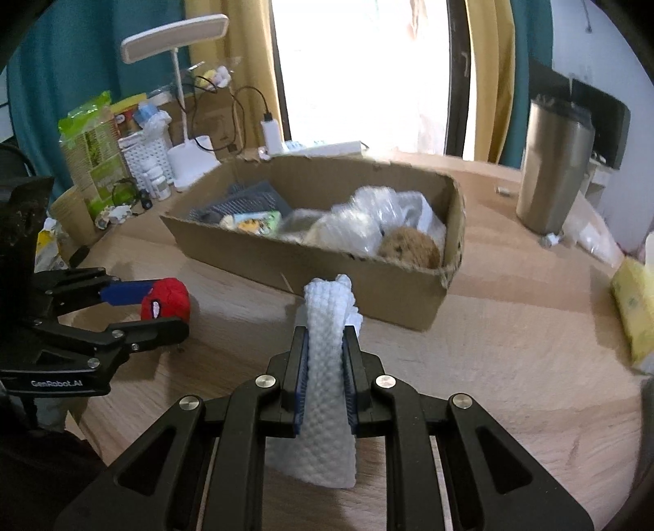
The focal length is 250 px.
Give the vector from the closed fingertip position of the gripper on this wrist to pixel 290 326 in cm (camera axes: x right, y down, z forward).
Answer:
(-2.6, 0.8, 5.6)

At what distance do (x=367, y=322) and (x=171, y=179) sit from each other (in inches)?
19.03

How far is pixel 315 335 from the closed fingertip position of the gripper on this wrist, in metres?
0.020

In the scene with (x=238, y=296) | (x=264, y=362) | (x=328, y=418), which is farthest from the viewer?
(x=238, y=296)

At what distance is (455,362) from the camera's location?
14.6cm

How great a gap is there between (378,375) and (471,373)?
0.101 meters

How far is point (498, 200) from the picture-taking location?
28.3 cm

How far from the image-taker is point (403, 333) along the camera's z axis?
6.66 inches

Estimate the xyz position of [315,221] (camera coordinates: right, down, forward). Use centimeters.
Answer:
(-0.6, -3.7, 20.5)

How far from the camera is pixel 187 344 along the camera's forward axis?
0.178 metres

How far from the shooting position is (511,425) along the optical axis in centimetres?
10.3

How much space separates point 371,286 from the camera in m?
0.147

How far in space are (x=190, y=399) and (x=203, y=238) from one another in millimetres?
156

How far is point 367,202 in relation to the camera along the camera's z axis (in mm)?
185

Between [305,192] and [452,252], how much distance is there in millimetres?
179

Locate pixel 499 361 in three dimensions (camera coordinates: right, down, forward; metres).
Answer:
(0.125, 0.067, 0.138)

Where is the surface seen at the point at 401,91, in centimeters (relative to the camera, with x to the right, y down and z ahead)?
(53.3, -120.0, 135.3)

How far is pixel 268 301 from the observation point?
0.669 ft

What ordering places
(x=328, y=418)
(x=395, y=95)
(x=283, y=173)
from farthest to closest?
(x=395, y=95) → (x=283, y=173) → (x=328, y=418)

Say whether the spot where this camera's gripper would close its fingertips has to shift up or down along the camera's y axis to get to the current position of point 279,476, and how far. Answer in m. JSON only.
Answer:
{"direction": "down", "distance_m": 0.085}

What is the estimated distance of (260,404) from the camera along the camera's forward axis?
0.068 m

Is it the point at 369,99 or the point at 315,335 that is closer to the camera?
the point at 315,335

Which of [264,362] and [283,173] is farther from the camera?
[283,173]

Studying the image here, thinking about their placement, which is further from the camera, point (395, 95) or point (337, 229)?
point (395, 95)

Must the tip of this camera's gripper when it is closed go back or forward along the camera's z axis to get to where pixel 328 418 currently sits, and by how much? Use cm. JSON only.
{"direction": "back", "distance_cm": 3.8}

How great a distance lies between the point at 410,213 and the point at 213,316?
0.189 metres

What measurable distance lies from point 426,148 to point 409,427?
2.329 metres
